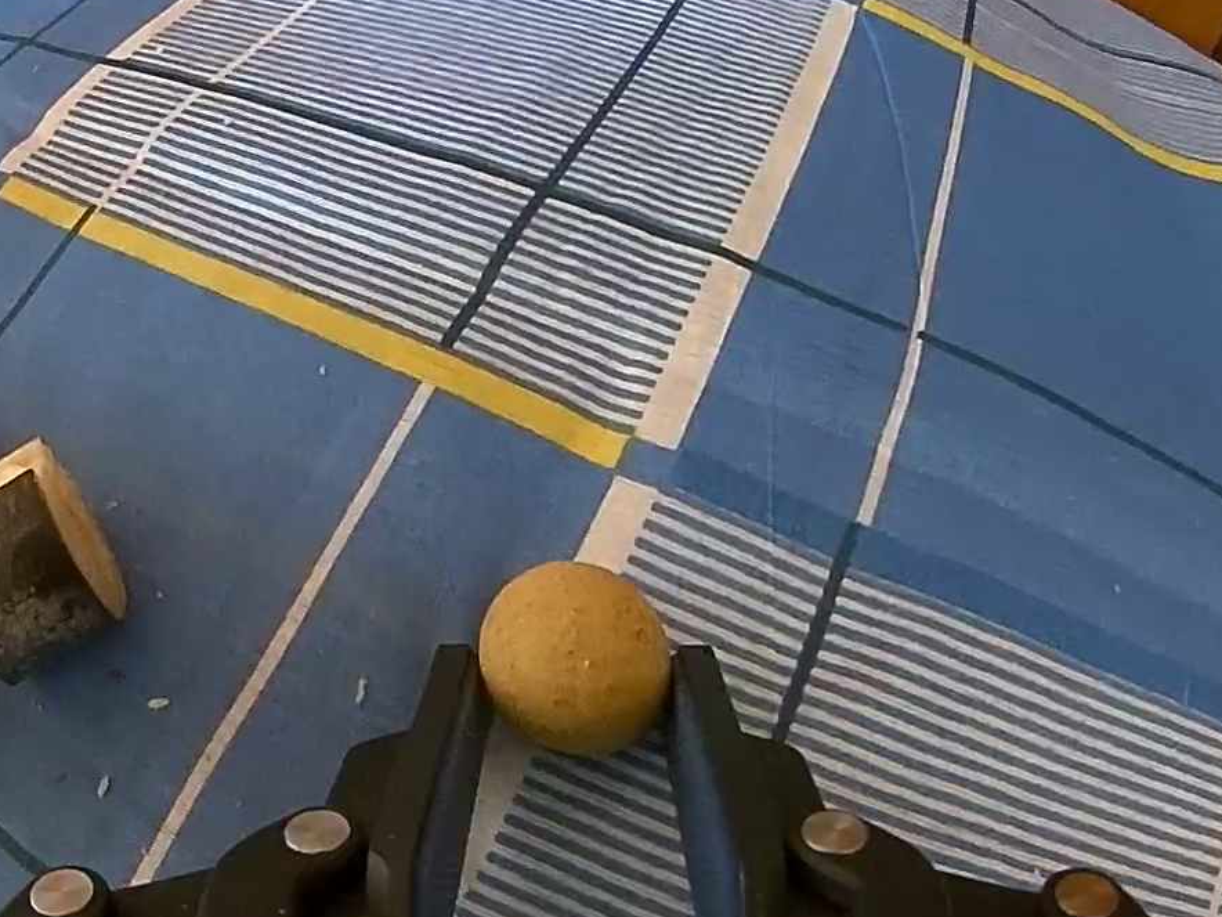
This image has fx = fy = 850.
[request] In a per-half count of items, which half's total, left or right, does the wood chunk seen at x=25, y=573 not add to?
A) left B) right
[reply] B
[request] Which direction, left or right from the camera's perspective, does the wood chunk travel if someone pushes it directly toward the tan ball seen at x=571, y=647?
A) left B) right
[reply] B
